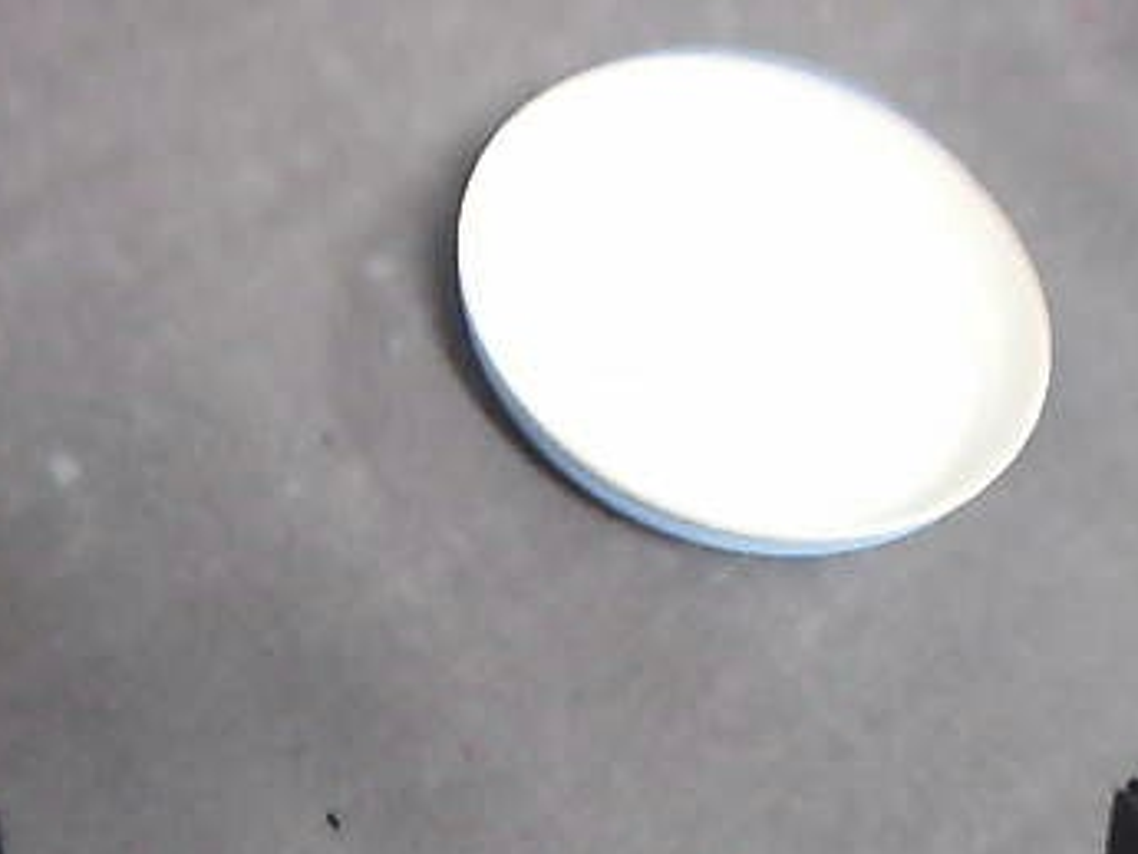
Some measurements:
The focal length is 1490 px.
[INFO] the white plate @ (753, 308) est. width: 8.1 inches.
